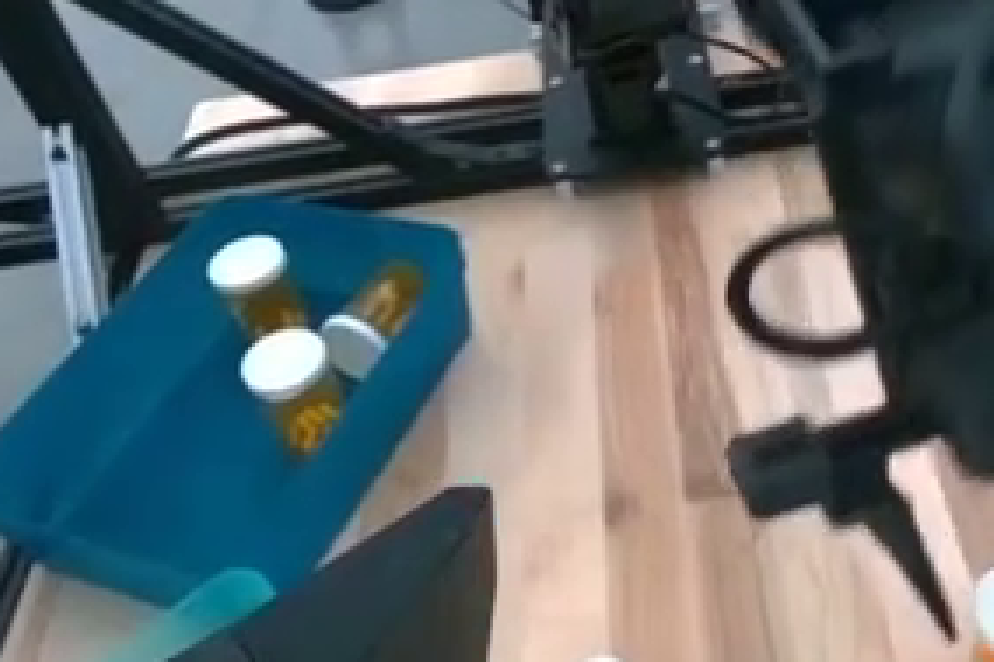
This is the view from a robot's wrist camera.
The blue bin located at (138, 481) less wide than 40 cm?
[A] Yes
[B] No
A
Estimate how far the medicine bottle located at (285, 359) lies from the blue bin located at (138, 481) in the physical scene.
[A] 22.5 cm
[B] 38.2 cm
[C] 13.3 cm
C
